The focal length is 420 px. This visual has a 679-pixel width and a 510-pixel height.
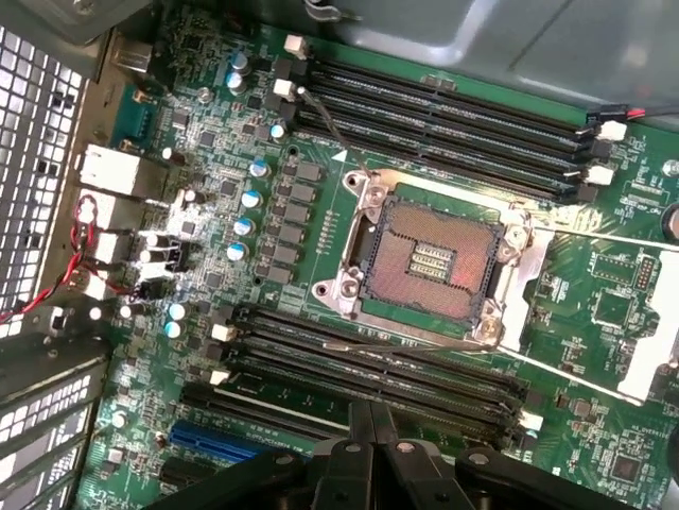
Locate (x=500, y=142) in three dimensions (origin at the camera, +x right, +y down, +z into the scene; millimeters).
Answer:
(78, -57, 201)

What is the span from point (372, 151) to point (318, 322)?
3.48 inches

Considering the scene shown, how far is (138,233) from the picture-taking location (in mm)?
212

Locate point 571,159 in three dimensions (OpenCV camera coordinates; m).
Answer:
(0.110, -0.047, 0.196)

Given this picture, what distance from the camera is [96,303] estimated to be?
209 mm

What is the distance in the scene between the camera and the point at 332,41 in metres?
0.206

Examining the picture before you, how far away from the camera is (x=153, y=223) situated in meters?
0.211

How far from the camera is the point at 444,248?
0.671 feet

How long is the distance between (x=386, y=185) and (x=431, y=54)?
0.065m

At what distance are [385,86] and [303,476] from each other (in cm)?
17.2

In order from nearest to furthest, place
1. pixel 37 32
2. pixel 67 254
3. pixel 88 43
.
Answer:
pixel 37 32, pixel 88 43, pixel 67 254

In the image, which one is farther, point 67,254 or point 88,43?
point 67,254

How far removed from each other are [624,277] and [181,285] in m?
0.219

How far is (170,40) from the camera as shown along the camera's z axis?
0.681 ft

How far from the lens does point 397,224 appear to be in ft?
0.669

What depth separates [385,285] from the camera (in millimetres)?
205

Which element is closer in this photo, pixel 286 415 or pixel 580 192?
pixel 580 192
